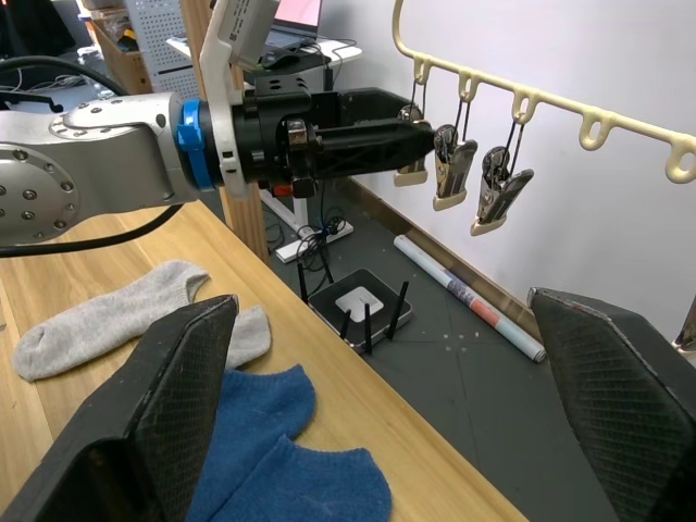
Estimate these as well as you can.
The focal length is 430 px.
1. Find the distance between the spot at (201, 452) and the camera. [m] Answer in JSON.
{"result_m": 0.079}
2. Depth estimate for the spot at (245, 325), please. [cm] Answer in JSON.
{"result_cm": 41.4}
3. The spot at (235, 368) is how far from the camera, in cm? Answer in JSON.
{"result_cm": 39.3}
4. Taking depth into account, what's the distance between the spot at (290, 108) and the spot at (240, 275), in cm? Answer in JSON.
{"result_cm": 28.9}
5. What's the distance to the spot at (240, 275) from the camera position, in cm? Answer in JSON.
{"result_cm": 48.5}
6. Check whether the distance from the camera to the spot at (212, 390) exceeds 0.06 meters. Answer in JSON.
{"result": true}
